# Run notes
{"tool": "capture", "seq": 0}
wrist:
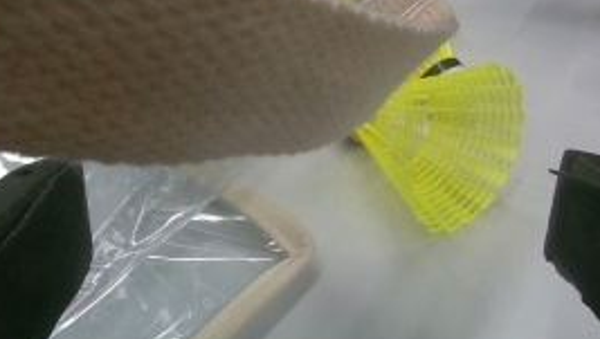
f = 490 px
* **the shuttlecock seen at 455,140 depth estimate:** 9 inches
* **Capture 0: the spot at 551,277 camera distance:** 7 inches
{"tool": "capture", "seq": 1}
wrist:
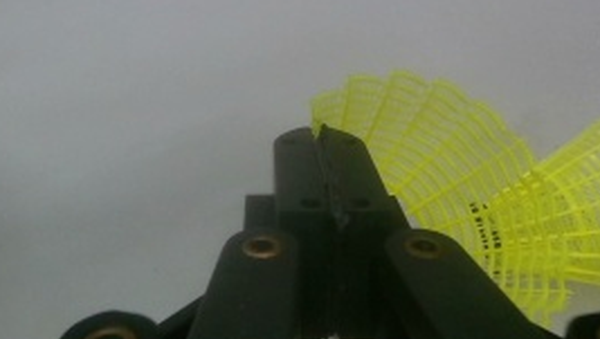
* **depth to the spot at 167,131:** 8 inches
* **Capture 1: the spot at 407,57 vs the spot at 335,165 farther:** The spot at 407,57
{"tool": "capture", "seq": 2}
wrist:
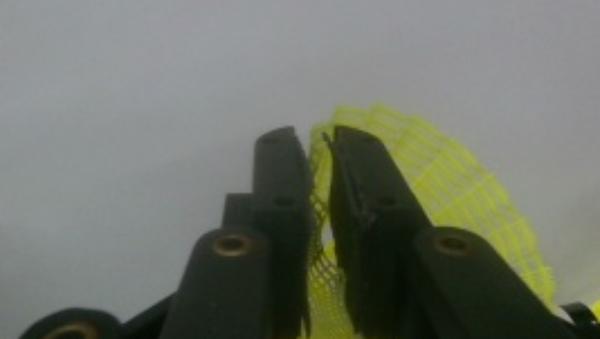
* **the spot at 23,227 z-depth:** 7 inches
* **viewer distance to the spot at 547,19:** 10 inches
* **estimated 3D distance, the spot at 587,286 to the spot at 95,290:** 7 inches
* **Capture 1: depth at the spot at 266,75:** 9 inches
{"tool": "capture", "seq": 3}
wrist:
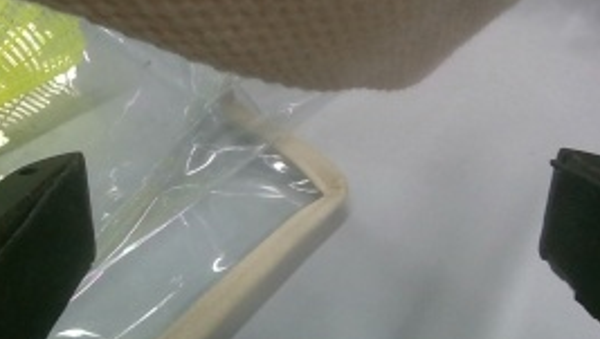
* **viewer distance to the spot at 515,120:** 10 inches
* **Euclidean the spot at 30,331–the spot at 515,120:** 10 inches
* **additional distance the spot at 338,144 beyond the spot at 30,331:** 6 inches
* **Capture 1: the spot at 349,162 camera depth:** 4 inches
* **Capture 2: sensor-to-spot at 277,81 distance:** 9 inches
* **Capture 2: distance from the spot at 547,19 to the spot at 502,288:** 9 inches
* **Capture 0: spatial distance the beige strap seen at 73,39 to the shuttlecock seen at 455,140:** 8 inches
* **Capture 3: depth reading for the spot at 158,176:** 7 inches
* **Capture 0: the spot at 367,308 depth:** 7 inches
